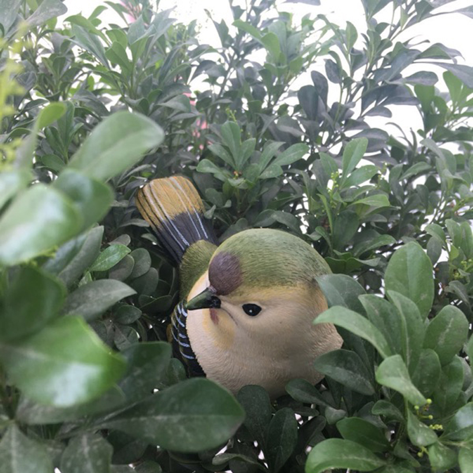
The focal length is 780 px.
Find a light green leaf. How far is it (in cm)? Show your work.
Pixel: (182, 417)
Endpoints: (97, 426), (242, 411)
Size in pixels = √((242 − 97)² + (426 − 411)²) = 146 px
Actual size ≈ 4.9 cm
Distance = focal length × actual size ÷ size in pixels = 780 × 4.9 ÷ 146 = 26.2 cm
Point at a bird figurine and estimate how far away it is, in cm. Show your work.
Pixel: (239, 295)
Endpoints: (152, 181), (311, 382)
Size in pixels = √((311 − 152)² + (382 − 181)²) = 256 px
Actual size ≈ 11.6 cm
Distance = focal length × actual size ÷ size in pixels = 780 × 11.6 ÷ 256 = 35.3 cm
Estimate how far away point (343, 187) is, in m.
0.39
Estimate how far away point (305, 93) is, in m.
0.45
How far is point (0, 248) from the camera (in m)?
0.21
